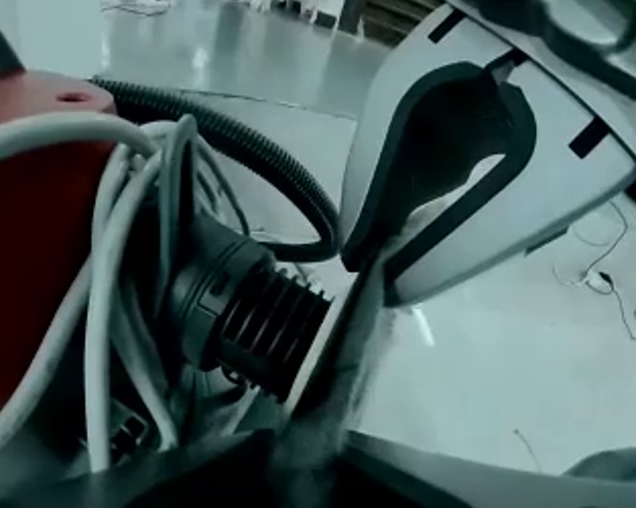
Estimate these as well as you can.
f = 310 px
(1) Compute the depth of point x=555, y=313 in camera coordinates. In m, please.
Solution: Roughly 0.869 m from the viewpoint.
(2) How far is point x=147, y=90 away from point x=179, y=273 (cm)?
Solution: ~23.3 cm
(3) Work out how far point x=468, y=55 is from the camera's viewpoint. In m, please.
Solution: Maybe 0.098 m.
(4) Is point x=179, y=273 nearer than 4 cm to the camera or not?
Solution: No
